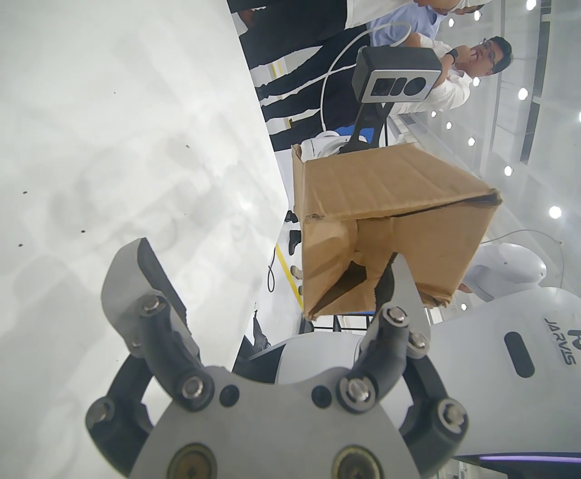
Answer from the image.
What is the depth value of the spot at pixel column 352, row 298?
0.134 meters.
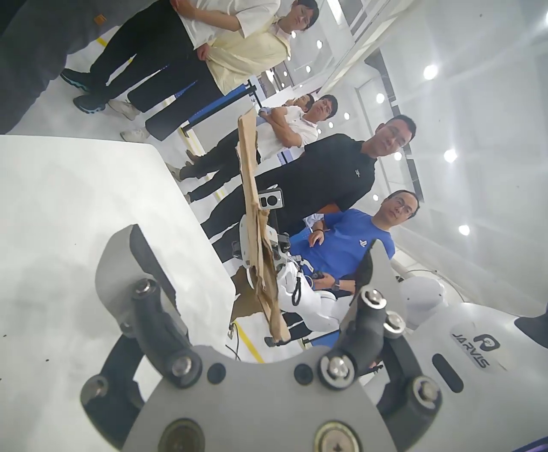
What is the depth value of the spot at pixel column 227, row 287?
0.744 meters.
